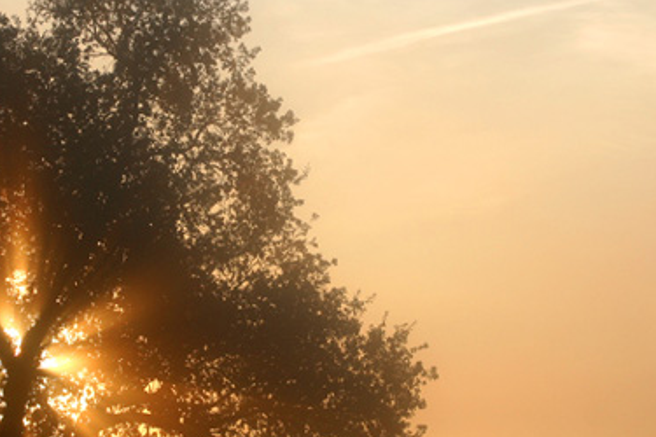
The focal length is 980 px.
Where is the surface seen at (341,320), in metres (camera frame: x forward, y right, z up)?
(25.79, 0.36, -2.71)

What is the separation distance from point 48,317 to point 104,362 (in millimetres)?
1829

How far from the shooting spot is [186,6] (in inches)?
1056

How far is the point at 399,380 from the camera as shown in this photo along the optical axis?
85.7 ft

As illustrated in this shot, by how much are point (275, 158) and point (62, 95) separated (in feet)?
21.6

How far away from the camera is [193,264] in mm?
24360

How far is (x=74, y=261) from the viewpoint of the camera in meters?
23.6

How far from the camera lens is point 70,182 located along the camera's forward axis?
74.6 feet

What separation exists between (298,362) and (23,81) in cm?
961

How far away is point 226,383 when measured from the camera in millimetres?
25162

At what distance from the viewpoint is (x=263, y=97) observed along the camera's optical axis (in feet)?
90.7

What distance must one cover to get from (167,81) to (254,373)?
324 inches

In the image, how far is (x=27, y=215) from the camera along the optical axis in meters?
23.8

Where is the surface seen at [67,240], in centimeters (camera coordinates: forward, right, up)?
(2338, -627, -53)

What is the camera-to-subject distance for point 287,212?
27319mm

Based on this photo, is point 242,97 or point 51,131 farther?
point 242,97

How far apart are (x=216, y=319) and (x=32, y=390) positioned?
16.4 feet

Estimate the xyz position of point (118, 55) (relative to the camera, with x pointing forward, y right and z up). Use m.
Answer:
(25.94, -5.55, 4.31)

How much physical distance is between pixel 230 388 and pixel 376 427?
409cm
